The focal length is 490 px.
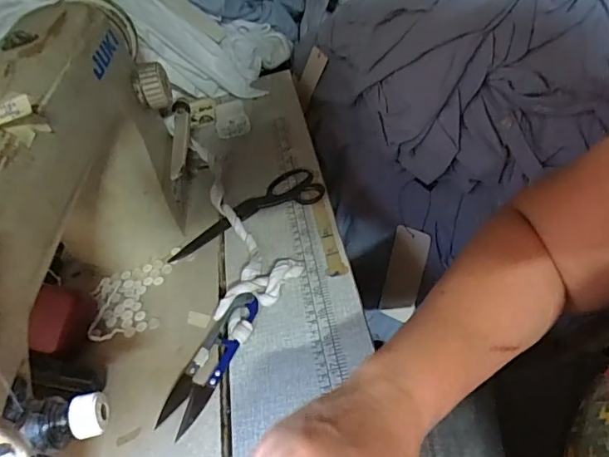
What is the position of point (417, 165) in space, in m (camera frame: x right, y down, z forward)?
(0.137, -0.076, 0.587)

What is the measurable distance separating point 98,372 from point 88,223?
12.9cm

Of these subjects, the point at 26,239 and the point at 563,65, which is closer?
the point at 26,239

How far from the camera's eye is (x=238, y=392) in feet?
1.184

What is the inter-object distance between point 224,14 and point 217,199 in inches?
14.87

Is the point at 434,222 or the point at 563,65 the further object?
the point at 434,222

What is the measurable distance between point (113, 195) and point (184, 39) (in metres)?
0.334

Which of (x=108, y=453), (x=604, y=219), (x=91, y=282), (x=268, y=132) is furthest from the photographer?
(x=268, y=132)

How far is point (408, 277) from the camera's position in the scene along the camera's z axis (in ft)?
2.003

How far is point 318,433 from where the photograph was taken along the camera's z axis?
0.223 meters

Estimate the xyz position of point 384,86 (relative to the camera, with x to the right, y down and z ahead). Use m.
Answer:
(0.100, -0.178, 0.610)

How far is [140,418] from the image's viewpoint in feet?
1.177

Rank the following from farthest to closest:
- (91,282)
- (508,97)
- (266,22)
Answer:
(266,22) > (508,97) > (91,282)

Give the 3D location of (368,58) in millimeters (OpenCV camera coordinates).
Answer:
(83, -220, 630)

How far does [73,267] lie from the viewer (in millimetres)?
491

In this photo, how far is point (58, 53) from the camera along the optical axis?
1.168ft

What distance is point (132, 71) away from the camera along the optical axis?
46.3 centimetres

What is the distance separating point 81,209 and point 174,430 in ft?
0.658

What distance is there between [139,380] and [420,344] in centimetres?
22.7

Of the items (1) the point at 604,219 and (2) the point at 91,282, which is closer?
(1) the point at 604,219

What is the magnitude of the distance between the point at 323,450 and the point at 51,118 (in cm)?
25.5

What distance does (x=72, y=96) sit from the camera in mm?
344

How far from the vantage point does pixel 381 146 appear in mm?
596
